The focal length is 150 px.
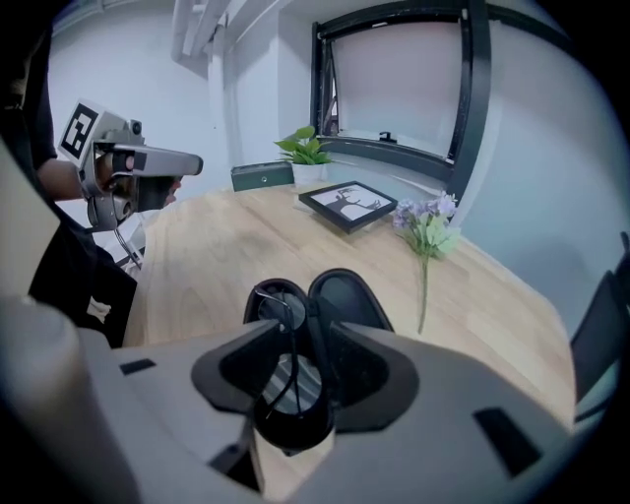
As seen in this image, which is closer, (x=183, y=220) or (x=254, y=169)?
(x=183, y=220)

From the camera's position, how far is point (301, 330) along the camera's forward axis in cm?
14.4

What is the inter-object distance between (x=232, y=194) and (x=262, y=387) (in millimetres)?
577

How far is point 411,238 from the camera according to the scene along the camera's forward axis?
27.1 centimetres

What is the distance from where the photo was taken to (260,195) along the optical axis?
19.03 inches

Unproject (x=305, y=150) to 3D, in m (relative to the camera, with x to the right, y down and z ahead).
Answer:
(-0.013, -0.313, 0.405)

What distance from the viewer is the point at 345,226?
0.254 meters

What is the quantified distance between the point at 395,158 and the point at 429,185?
21.6 centimetres

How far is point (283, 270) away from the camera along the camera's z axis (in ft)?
0.763

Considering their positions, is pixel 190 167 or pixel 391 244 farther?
pixel 391 244

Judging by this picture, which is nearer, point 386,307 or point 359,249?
point 386,307

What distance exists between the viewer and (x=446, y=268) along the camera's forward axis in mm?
237

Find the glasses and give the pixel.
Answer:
(293,383)

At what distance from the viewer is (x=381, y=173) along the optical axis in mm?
737

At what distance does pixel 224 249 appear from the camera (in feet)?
0.872

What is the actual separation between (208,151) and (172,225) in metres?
1.101

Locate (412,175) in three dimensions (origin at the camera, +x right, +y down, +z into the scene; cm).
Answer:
(52.1, -38.5, 61.7)

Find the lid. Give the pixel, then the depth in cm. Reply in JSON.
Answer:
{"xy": [347, 300], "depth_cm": 16.5}

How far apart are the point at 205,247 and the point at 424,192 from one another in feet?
2.997
